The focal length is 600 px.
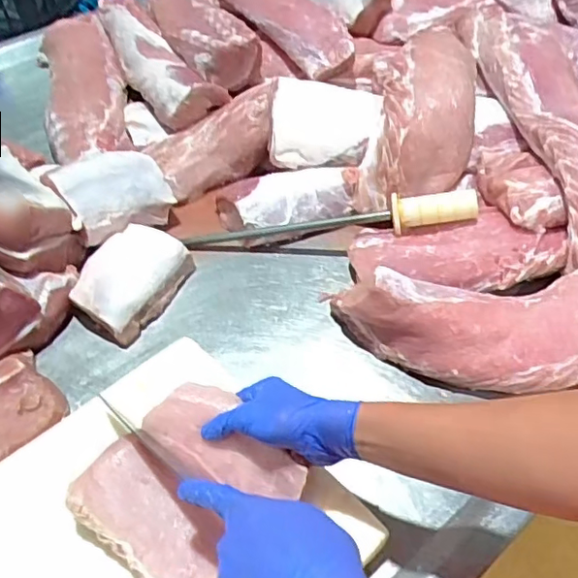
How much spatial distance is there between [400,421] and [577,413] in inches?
4.93

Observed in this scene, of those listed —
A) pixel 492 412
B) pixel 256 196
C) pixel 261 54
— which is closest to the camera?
pixel 492 412

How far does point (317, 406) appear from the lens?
0.500 meters

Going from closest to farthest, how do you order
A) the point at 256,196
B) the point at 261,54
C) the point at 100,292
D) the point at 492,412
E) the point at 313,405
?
the point at 492,412
the point at 313,405
the point at 100,292
the point at 256,196
the point at 261,54

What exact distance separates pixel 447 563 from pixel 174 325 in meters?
0.400

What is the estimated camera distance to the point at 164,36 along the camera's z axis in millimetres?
990

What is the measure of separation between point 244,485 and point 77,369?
26.6cm

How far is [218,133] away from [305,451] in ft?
1.724

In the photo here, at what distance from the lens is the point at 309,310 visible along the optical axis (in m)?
0.743

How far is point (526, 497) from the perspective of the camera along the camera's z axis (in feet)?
1.326

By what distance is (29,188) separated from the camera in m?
0.728

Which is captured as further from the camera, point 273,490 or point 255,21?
point 255,21

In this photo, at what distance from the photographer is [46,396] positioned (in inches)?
24.69

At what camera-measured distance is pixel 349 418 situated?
487 millimetres

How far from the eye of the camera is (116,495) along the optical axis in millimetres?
528

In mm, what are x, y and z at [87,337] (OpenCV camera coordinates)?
(-238, 58, 713)

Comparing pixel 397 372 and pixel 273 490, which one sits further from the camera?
pixel 397 372

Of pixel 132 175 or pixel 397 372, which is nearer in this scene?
pixel 397 372

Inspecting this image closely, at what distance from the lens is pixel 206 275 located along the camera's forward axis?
30.83 inches

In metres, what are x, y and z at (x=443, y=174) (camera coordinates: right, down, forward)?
(0.204, -0.151, 0.795)

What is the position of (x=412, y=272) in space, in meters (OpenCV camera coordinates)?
(0.148, -0.020, 0.724)

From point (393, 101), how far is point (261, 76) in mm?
229

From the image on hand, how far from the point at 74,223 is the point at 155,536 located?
0.401 meters
